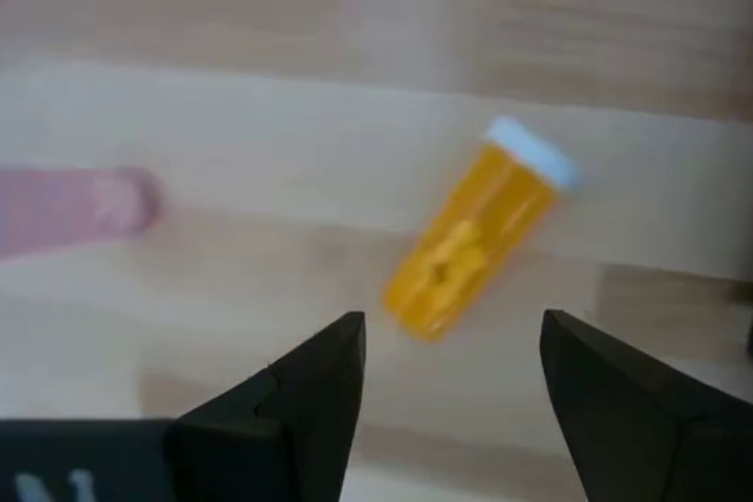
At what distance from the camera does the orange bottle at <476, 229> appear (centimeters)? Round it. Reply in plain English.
In this image, the depth of the orange bottle at <476, 229> is roughly 13 cm.
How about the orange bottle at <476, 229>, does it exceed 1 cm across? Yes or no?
Yes
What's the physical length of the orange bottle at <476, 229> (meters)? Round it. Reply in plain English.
Judging from the image, the orange bottle at <476, 229> is about 0.07 m long.
